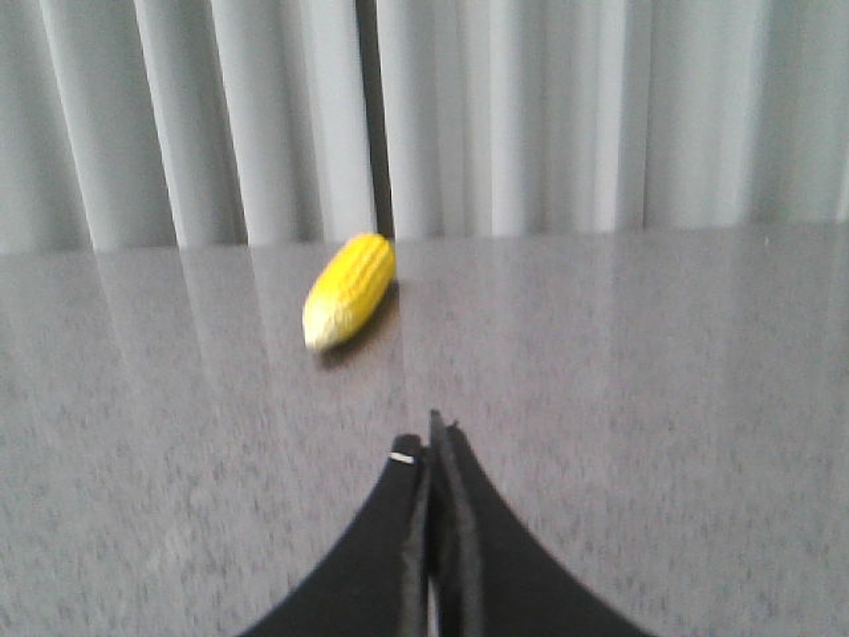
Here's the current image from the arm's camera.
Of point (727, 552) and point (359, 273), point (727, 552) is lower.
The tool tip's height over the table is 11cm.
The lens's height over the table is 18cm.
